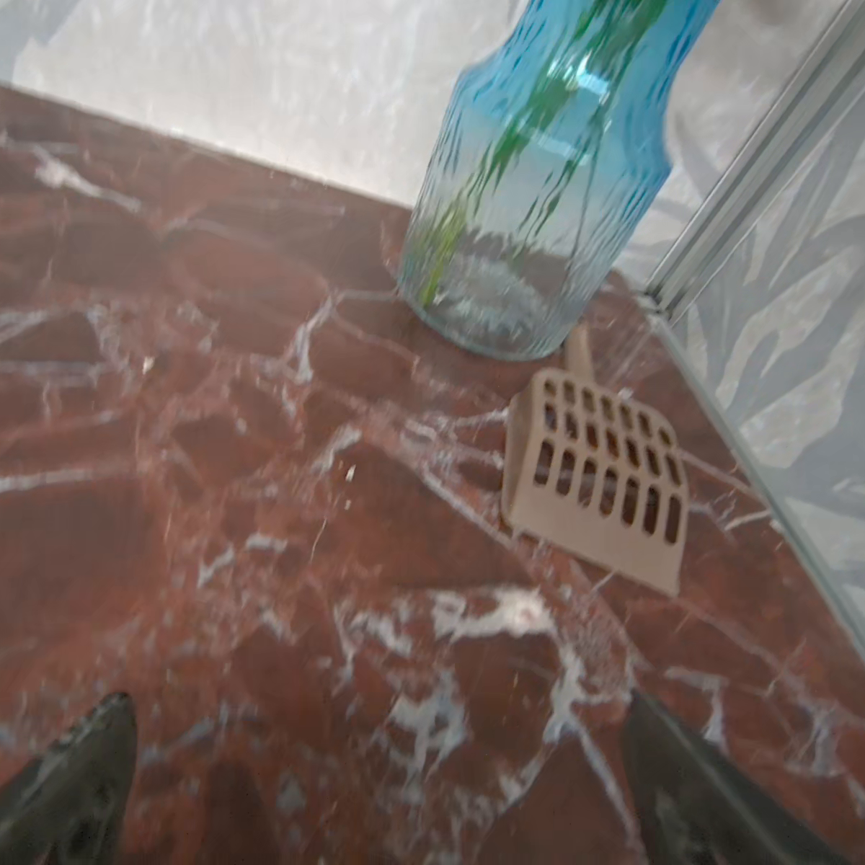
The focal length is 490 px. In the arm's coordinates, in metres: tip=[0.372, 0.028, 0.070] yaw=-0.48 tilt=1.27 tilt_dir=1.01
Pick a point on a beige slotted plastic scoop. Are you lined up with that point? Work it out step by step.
Beige slotted plastic scoop: pixel (598, 481)
Where the gripper would land if lowered vertically: (323, 791)
Offset right in the image ≈ 0.115 m
Offset up in the image ≈ 0.116 m
Image right, in the arm's axes = (cos(yaw), sin(yaw)) = (cos(-0.48), sin(-0.48)) = (0.887, -0.462)
Image up, in the arm's axes = (-sin(yaw), cos(yaw)) = (0.462, 0.887)
Move = offset right × image right + offset up × image up = 0.115 × (0.887, -0.462) + 0.116 × (0.462, 0.887) = (0.156, 0.050) m
New position = tip + move = (0.372, 0.028) + (0.156, 0.050) = (0.528, 0.078) m
Distance to move = √(0.156² + 0.050²) = 0.164 m
Lined up (within 0.02 m)? 0.164 ≥ 0.02, so no
